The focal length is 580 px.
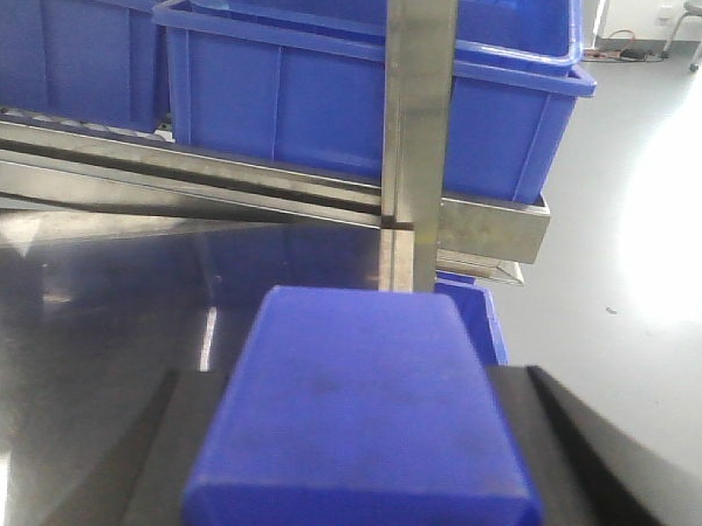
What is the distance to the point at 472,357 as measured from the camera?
0.310ft

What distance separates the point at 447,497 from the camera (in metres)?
0.068

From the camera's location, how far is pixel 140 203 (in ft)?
2.144

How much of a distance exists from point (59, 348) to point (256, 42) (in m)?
0.361

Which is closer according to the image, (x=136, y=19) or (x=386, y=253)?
(x=386, y=253)

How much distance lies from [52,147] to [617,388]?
1.333m

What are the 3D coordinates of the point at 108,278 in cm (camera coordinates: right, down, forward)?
(-22.1, 1.4, 53.3)

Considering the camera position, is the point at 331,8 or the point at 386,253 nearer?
the point at 386,253

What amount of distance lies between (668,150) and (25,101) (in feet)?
9.215

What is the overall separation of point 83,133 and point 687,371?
1.491 m

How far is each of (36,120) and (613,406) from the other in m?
1.317

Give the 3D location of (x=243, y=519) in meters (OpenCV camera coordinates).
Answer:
(-0.013, 0.031, 0.071)

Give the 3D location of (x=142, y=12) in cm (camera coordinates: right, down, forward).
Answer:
(-23.7, -28.5, 65.7)

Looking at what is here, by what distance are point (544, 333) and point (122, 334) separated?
1.359 meters

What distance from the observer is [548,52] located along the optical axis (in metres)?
0.686

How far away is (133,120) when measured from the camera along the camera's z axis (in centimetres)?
73.2

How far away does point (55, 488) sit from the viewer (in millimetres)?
342

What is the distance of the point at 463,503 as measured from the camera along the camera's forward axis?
6.8 centimetres

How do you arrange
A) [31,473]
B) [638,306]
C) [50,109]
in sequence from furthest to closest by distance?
1. [638,306]
2. [50,109]
3. [31,473]

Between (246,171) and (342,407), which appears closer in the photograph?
(342,407)

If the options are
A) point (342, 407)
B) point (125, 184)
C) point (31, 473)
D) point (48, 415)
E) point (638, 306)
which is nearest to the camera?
point (342, 407)

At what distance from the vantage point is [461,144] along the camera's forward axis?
2.125ft

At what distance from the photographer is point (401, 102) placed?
0.554m
